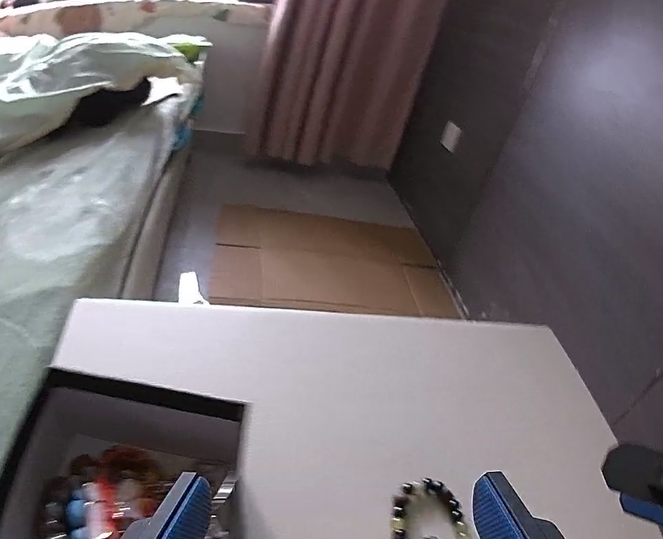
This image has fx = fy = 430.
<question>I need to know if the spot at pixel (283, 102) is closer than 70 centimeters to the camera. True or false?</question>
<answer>False.</answer>
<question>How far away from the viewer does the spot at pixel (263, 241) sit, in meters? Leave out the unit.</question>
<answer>1.22</answer>
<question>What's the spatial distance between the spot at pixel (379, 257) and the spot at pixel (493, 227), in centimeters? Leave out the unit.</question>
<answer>36</answer>
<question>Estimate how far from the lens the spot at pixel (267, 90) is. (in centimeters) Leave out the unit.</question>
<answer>144</answer>
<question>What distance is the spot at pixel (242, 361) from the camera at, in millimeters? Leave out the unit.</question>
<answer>273</answer>
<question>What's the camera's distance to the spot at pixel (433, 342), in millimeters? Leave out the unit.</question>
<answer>334</answer>
